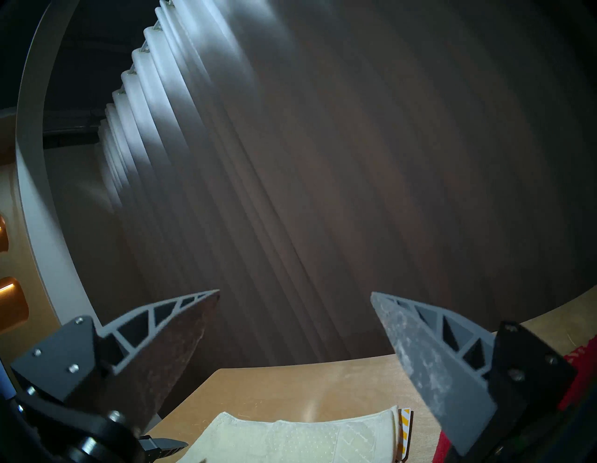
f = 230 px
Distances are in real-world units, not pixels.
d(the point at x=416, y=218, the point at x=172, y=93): 148.4 centimetres.
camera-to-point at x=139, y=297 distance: 183.9 centimetres.
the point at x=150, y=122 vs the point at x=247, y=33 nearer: The point at x=247, y=33.
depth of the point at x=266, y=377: 52.0 centimetres.
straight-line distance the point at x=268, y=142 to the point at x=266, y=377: 91.1 centimetres.
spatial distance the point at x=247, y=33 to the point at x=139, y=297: 210.4 centimetres.
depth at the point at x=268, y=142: 102.1 centimetres.
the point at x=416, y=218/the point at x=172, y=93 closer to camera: The point at x=416, y=218.
